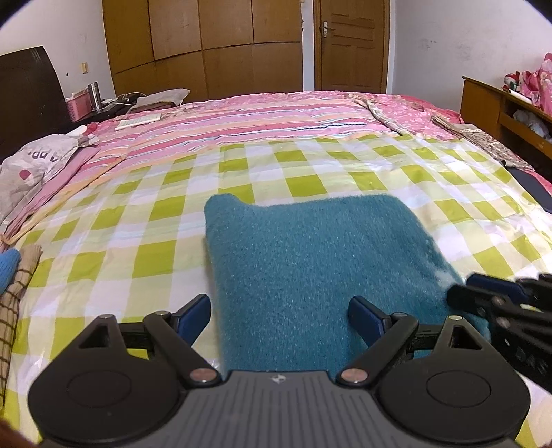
The additional distance from the camera to the checkered sheet at pixel x=114, y=241, beyond the spot at pixel x=91, y=319, is 9.6cm.
Out of the spot at pixel x=272, y=330 and the spot at pixel x=407, y=60, the one further from the camera is the spot at pixel x=407, y=60.
The spot at pixel x=336, y=25 is more remote from the camera than the spot at pixel x=219, y=291 by 179.8cm.
As the crow flies, the spot at pixel x=91, y=319 to the checkered sheet at pixel x=114, y=241 is 13.2cm.
The distance from the spot at pixel x=268, y=131 to the spot at pixel x=407, y=60 is 269.1cm.
